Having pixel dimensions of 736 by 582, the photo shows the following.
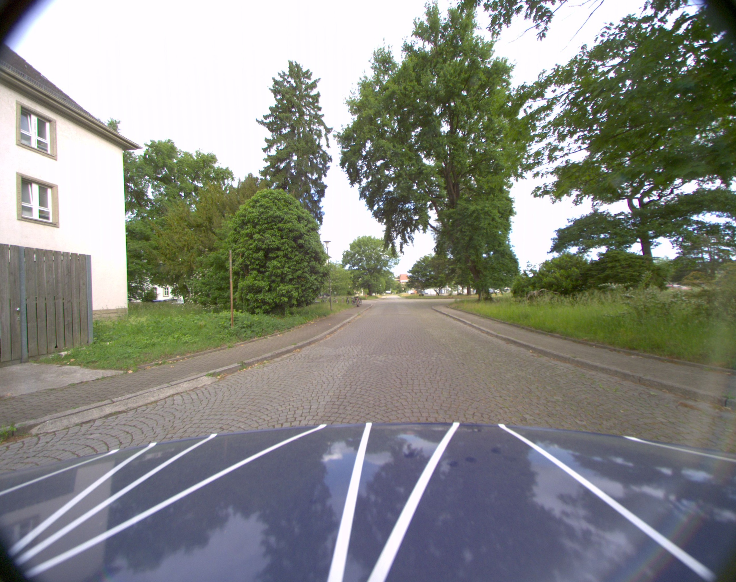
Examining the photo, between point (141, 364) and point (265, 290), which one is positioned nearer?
point (141, 364)

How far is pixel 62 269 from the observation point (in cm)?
633

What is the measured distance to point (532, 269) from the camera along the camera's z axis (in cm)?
1780

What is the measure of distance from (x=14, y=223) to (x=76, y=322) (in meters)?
11.4

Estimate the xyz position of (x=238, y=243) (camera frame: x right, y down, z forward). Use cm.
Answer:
(-645, -249, 1277)

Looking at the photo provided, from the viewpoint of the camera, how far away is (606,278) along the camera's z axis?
565 inches

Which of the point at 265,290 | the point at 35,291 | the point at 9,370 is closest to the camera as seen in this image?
the point at 9,370

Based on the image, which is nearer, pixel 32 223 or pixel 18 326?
pixel 18 326

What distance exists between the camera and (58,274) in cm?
633

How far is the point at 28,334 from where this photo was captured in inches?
224

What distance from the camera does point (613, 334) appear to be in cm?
700

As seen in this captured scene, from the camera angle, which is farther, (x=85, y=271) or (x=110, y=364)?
(x=85, y=271)

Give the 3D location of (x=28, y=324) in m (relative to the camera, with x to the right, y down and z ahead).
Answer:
(-7.51, 0.68, 5.69)

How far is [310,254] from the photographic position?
12944mm

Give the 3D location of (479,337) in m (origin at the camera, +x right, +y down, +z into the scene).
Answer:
(4.07, 1.61, 9.58)

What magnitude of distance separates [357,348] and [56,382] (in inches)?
254

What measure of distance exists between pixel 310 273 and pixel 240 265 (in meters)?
3.28

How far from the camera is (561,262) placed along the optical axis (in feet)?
55.5

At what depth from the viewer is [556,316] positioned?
9.25 m

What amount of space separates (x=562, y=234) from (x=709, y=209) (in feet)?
26.3

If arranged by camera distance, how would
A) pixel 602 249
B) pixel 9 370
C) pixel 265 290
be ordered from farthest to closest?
pixel 602 249
pixel 265 290
pixel 9 370

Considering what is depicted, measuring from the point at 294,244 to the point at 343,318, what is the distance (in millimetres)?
5877

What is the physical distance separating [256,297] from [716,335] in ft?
48.2
